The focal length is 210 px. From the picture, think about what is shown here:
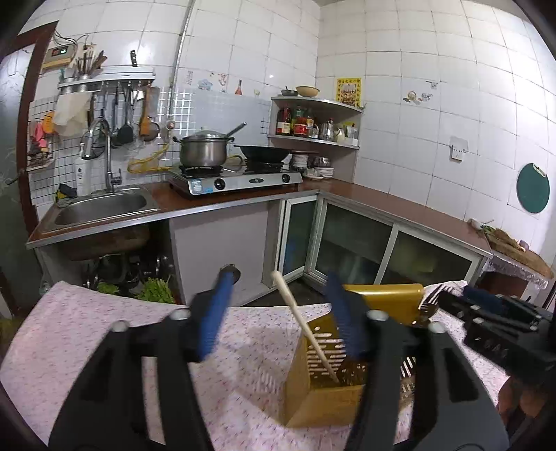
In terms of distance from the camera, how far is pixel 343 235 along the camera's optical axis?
4.287 ft

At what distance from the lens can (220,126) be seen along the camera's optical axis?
1.32 m

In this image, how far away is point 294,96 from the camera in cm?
142.5

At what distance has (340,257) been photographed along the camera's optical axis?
135.5 centimetres

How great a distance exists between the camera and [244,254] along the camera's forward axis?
1161mm

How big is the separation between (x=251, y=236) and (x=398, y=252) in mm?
809

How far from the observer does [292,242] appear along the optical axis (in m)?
1.34

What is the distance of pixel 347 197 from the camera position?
120.3 centimetres

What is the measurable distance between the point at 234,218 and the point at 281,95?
1.10m

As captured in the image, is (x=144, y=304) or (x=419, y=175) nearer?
(x=144, y=304)

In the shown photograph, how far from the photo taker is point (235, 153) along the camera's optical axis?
1.46 meters

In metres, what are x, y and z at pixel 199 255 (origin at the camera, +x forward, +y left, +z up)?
(0.943, 0.360, -0.160)

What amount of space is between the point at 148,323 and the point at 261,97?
163.2 cm

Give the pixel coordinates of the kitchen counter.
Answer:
(382, 205)

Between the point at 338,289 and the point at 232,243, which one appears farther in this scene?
the point at 232,243

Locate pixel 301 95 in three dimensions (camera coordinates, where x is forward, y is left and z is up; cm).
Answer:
(143.3, -18.1, 96.4)

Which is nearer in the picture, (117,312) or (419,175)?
(117,312)

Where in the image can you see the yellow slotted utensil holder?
(348, 385)

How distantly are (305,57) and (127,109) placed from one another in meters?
1.61
